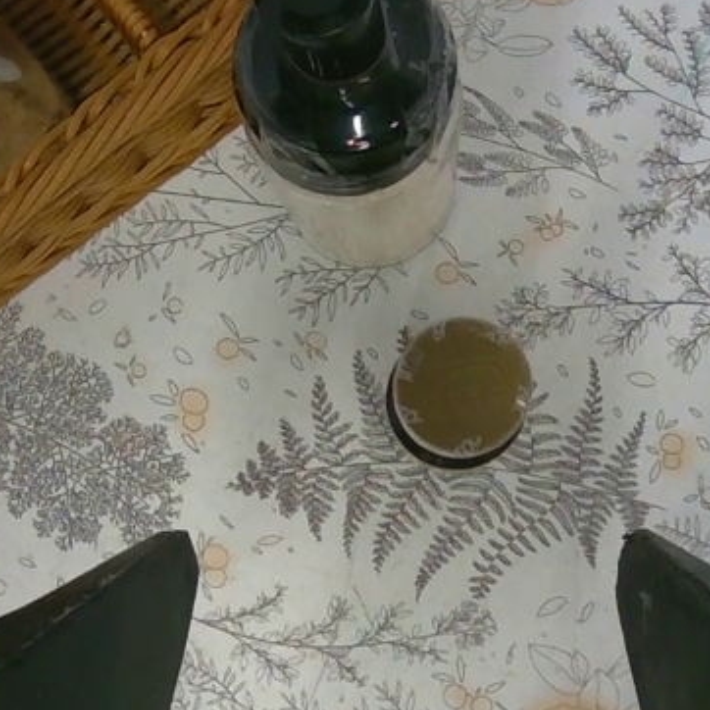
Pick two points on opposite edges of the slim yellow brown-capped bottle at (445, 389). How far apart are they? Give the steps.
Real span: about 2.7 cm
Endpoints: (391, 375), (524, 410)
Apparent span = sqrt((524 - 391)^2 + (410 - 375)^2) = 138 px
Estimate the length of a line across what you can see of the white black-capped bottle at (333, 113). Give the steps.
Real span: about 5.5 cm
Endpoints: (242, 113), (456, 113)
Apparent span = 456 - 242 = 214 px
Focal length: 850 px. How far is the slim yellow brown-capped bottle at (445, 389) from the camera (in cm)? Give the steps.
Depth = focal length * real span / apparent span = 850 * 2.7 / 138 = 16.6 cm
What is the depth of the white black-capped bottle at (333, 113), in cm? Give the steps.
Depth = focal length * real span / apparent span = 850 * 5.5 / 214 = 21.8 cm
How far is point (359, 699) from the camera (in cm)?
32.3
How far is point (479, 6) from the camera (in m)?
0.32
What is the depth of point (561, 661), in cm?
32.1
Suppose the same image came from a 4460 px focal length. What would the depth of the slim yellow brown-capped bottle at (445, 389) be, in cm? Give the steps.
Depth = focal length * real span / apparent span = 4460 * 2.7 / 138 = 87.3 cm
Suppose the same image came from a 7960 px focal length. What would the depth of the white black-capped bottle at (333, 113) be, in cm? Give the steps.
Depth = focal length * real span / apparent span = 7960 * 5.5 / 214 = 204.6 cm
